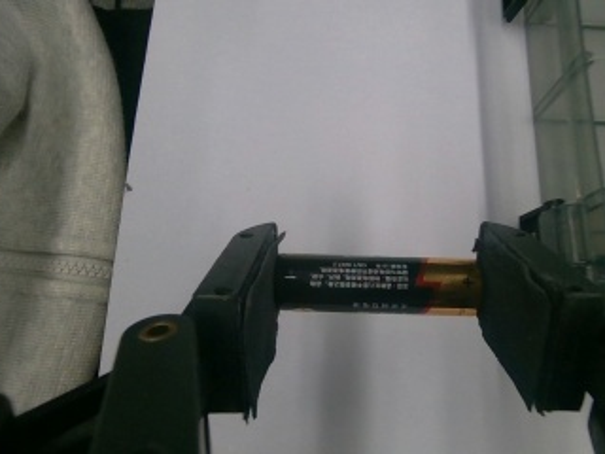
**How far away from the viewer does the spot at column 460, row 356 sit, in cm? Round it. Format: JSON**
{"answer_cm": 15}

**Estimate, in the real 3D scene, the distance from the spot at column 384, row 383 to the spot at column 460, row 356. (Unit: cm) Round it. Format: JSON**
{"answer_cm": 3}

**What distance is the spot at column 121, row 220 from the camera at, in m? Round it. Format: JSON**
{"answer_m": 0.17}

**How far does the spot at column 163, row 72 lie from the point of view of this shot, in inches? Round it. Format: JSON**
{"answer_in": 7}

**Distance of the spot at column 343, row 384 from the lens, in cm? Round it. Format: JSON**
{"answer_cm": 15}

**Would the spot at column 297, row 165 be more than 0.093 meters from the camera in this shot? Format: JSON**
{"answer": true}

